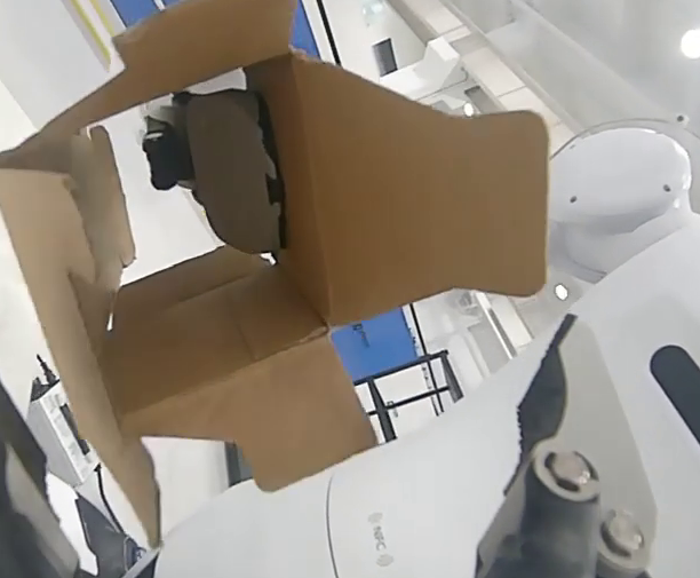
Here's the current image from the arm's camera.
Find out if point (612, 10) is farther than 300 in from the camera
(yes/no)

no

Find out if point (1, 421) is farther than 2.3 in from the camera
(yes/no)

yes

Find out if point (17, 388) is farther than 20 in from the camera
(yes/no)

no

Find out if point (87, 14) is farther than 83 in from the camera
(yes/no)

yes

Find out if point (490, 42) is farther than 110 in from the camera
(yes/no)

yes

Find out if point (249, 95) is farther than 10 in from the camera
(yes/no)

no

